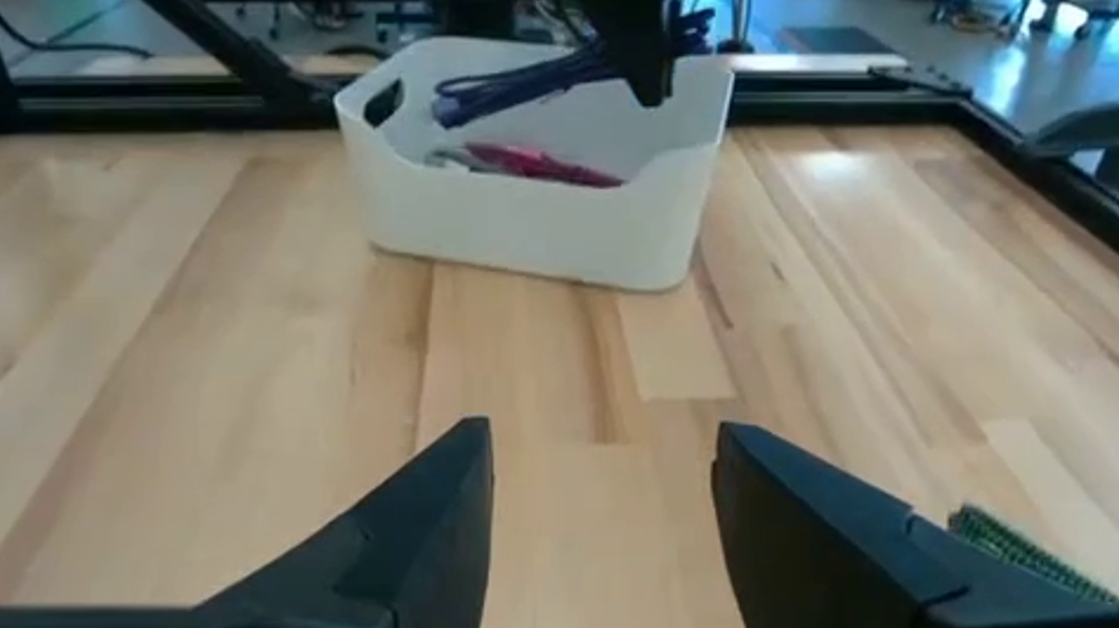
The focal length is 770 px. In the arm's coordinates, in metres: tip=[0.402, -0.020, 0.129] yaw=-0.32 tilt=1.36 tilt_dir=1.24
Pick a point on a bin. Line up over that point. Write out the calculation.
Bin: at (534, 194)
Spot straight below the gripper: below the image
Error right in the image ≈ -0.012 m
Error up in the image ≈ 0.258 m
Image right, in the arm's axes = (cos(yaw), sin(yaw)) = (cos(-0.32), sin(-0.32)) = (0.949, -0.315)
Image up, in the arm's axes = (-sin(yaw), cos(yaw)) = (0.315, 0.949)
Move = error right × image right + error up × image up = -0.012 × (0.949, -0.315) + 0.258 × (0.315, 0.949) = (0.070, 0.249) m
Goal = tip + move = (0.402, -0.020) + (0.070, 0.249) = (0.472, 0.229) m
Length of the move = √(0.070² + 0.249²) = 0.259 m
Lined up already (within 0.02 m)? 0.259 ≥ 0.02, so no
